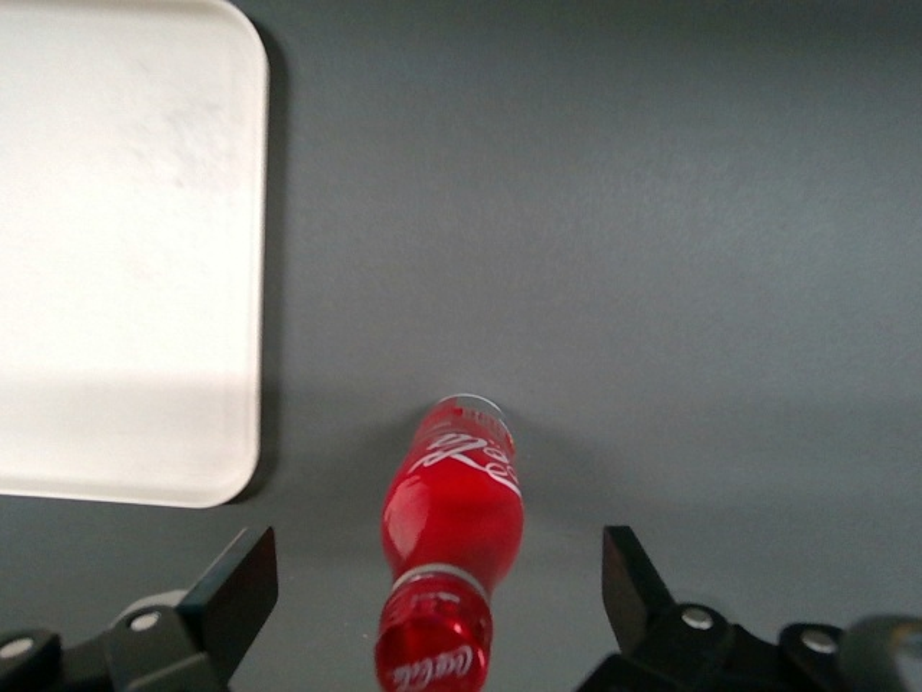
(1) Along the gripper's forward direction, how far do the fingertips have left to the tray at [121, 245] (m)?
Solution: 0.157 meters in the pointing direction.
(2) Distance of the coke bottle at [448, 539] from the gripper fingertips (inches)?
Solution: 0.3 inches, roughly.
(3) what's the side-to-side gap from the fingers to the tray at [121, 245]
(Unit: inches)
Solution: Looks like 7.1 inches to the left.
